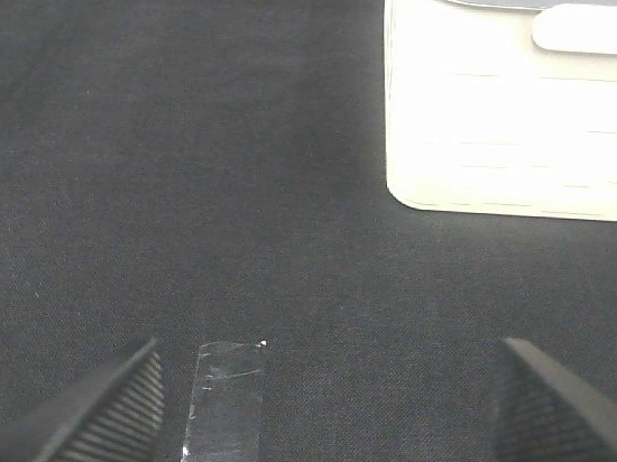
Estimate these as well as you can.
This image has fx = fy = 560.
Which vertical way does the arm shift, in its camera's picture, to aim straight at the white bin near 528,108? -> up
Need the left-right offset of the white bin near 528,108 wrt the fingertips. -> right by 5.5 in
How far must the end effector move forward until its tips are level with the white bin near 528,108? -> roughly 10.8 in
